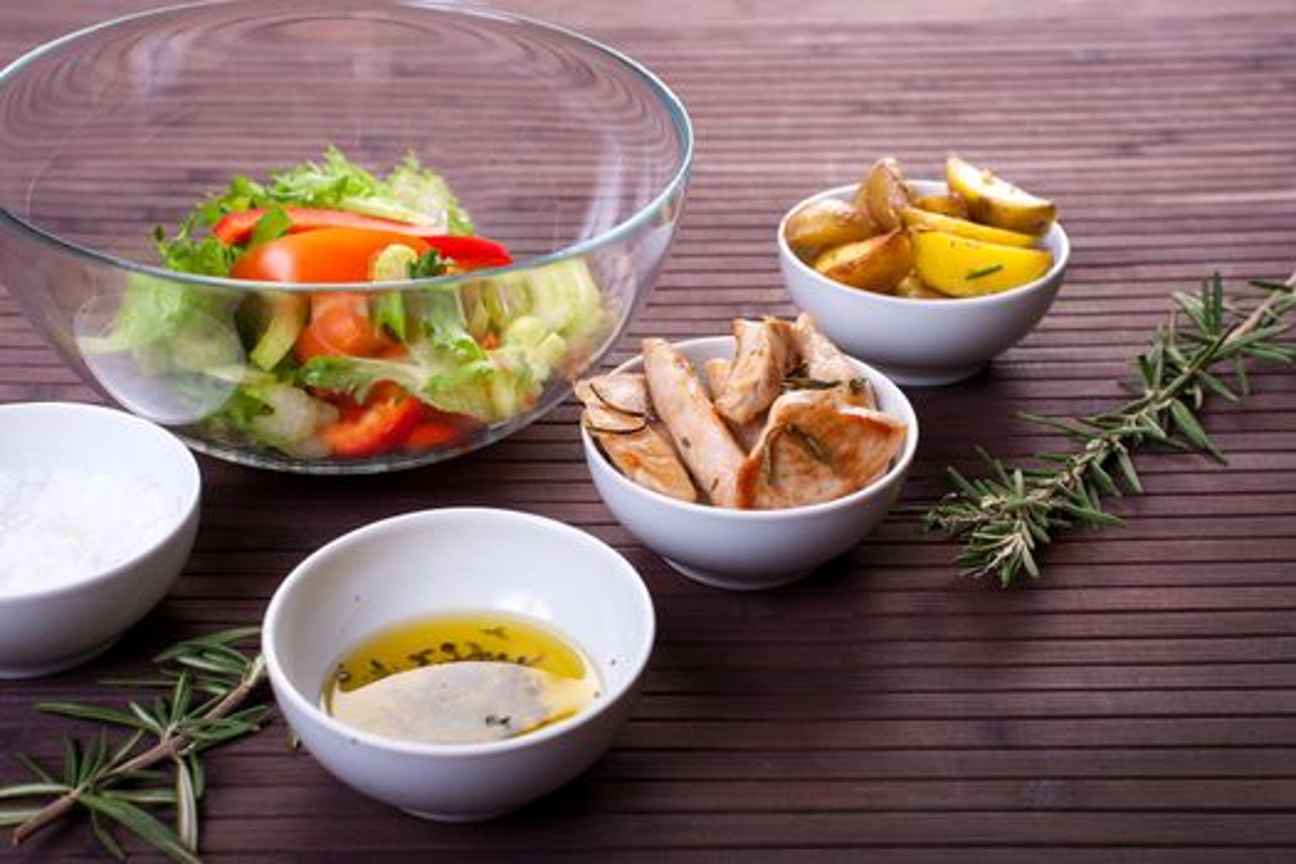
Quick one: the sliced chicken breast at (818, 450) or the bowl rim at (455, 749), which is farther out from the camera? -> sliced chicken breast
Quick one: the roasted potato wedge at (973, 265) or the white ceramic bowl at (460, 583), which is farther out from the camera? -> roasted potato wedge
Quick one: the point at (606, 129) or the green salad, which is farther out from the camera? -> point at (606, 129)
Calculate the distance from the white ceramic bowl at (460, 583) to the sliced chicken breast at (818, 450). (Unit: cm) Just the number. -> 12.3
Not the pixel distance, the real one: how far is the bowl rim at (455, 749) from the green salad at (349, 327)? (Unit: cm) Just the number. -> 18.8
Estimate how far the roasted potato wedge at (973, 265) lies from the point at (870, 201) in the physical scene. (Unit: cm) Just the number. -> 5.0
